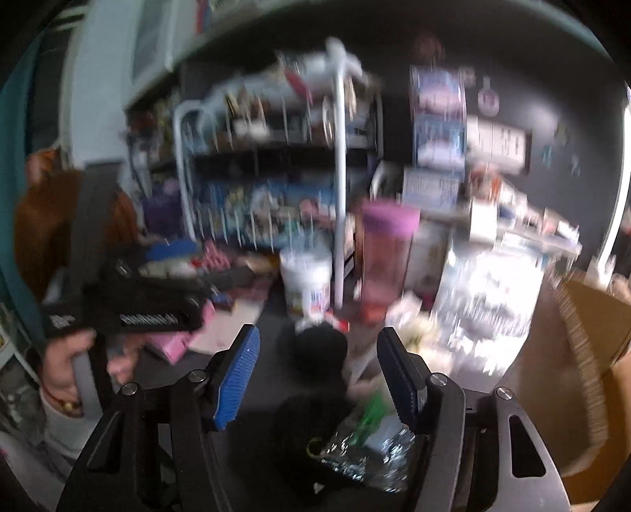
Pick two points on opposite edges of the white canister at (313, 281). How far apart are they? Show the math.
Physical size ≈ 6.4 cm
Opposite edges: (283, 282), (330, 281)
Size in the image = √((330 - 283)² + (282 - 281)²) = 47 px
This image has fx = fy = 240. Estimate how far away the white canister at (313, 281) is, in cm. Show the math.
Depth = focal length · physical size / size in the image = 240 · 6.4 / 47 = 32.7 cm
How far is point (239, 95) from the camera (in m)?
0.317
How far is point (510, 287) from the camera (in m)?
0.267
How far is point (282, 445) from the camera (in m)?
0.170
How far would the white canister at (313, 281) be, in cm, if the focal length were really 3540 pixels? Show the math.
Depth = focal length · physical size / size in the image = 3540 · 6.4 / 47 = 482.0 cm
